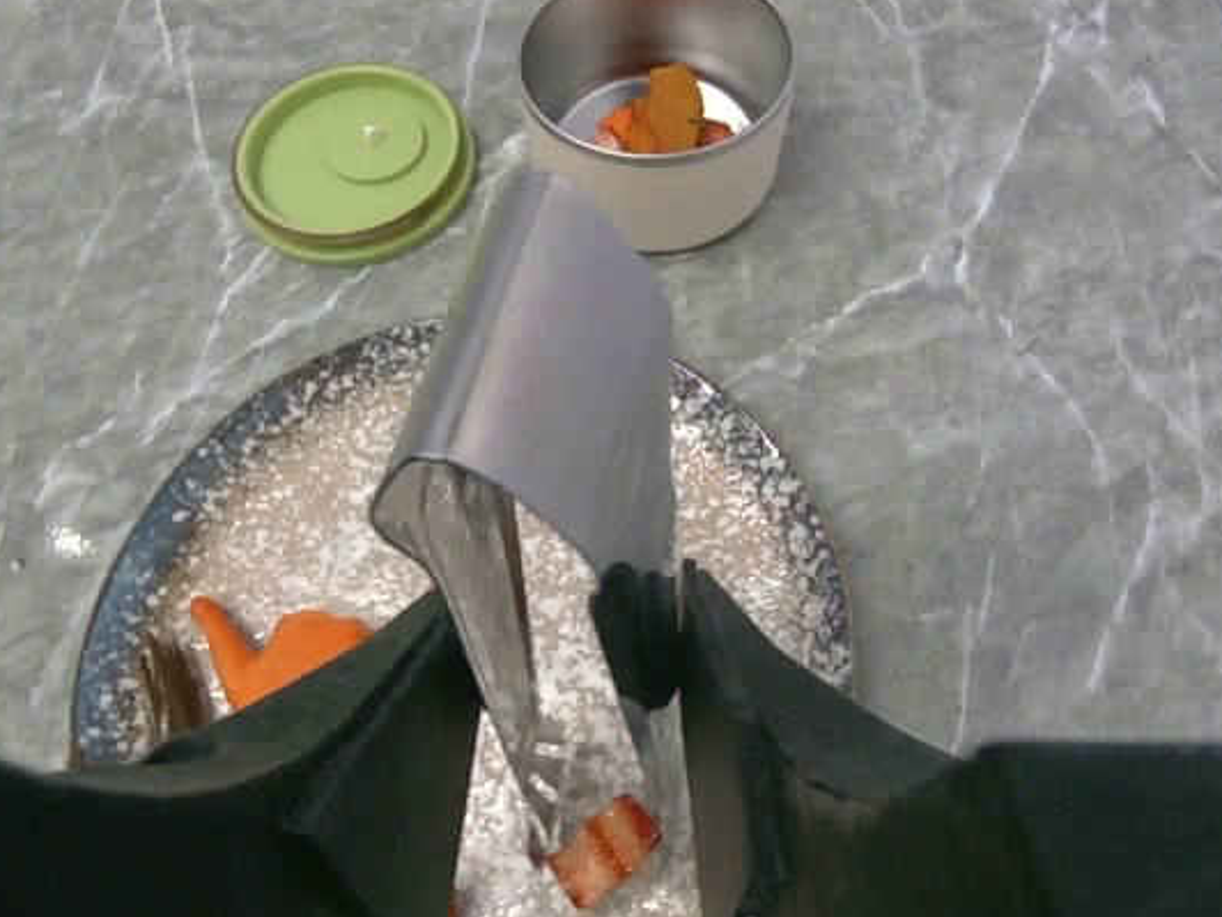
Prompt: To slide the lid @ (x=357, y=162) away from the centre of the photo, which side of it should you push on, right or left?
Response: right

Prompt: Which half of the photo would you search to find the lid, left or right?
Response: left

